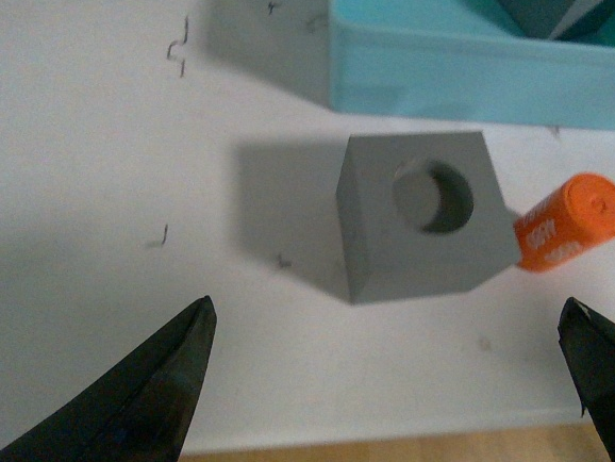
Is the orange cylinder at a distance of less than 30 centimeters from the tips of the gripper fingers? Yes or no? yes
